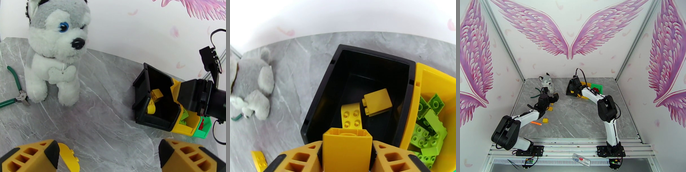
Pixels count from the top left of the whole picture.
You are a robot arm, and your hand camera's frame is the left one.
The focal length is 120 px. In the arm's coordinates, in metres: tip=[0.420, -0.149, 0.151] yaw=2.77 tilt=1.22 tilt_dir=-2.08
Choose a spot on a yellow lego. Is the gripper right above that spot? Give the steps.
Yellow lego: pixel (67, 158)
Where the gripper would land: (82, 160)
Offset right in the image: about -0.030 m
Offset up in the image: about -0.004 m
Image right, in the arm's axes = (cos(yaw), sin(yaw)) = (cos(2.77), sin(2.77)) = (-0.932, 0.363)
Image up, in the arm's axes = (-sin(yaw), cos(yaw)) = (-0.363, -0.932)
Move = offset right * image right + offset up * image up = -0.030 * (-0.932, 0.363) + (-0.004) * (-0.363, -0.932) = (0.029, -0.007) m
New position = tip + move = (0.420, -0.149) + (0.029, -0.007) = (0.449, -0.156) m
Length of the move = sqrt(0.029^2 + (-0.007)^2) = 0.030 m
Lined up (within 0.02 m)? 0.030 >= 0.02, so no
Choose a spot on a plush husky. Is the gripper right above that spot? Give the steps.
Plush husky: pixel (56, 51)
Where the gripper would land: (82, 160)
Offset right in the image: about -0.078 m
Offset up in the image: about 0.112 m
Image right, in the arm's axes = (cos(yaw), sin(yaw)) = (cos(2.77), sin(2.77)) = (-0.932, 0.363)
Image up, in the arm's axes = (-sin(yaw), cos(yaw)) = (-0.363, -0.932)
Move = offset right * image right + offset up * image up = -0.078 * (-0.932, 0.363) + 0.112 * (-0.363, -0.932) = (0.032, -0.133) m
New position = tip + move = (0.420, -0.149) + (0.032, -0.133) = (0.452, -0.282) m
Length of the move = sqrt(0.032^2 + (-0.133)^2) = 0.137 m
Lined up (within 0.02 m)? 0.137 >= 0.02, so no
